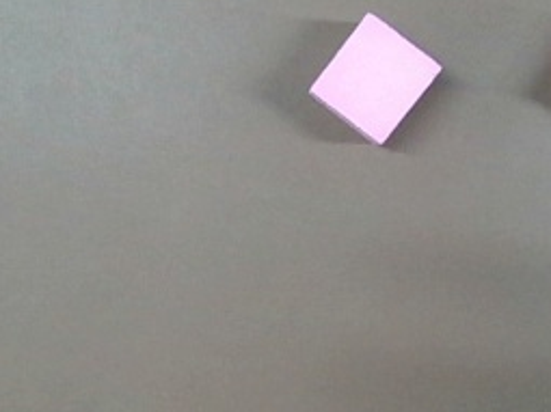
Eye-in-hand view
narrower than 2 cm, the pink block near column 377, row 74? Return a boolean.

False

